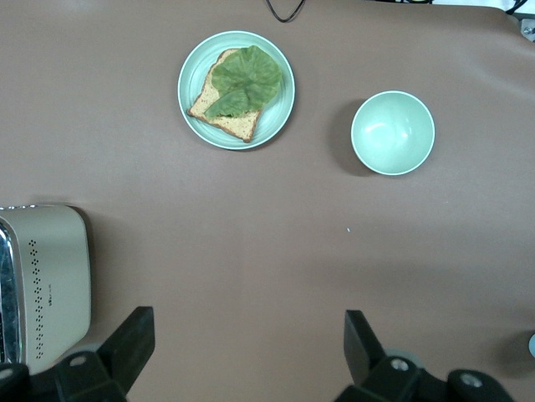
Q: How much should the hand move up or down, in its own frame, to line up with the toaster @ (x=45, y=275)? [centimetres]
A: You'd move 6.7 cm down.
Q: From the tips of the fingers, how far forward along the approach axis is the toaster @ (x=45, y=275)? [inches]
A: Approx. 11.6 in.
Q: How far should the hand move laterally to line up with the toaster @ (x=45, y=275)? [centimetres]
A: Roughly 31.5 cm left for the toaster @ (x=45, y=275).
